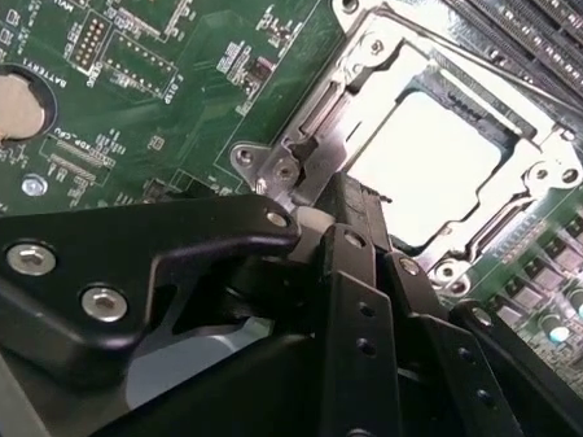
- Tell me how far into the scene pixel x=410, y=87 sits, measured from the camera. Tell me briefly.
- Looks like 15 centimetres.
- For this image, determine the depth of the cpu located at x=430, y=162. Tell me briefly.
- Looks like 16 centimetres.
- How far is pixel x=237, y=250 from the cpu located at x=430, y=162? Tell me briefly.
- About 8 centimetres.
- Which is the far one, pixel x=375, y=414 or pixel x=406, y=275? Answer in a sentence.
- That would be pixel x=406, y=275.
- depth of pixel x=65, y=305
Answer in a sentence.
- Its depth is about 7 centimetres.
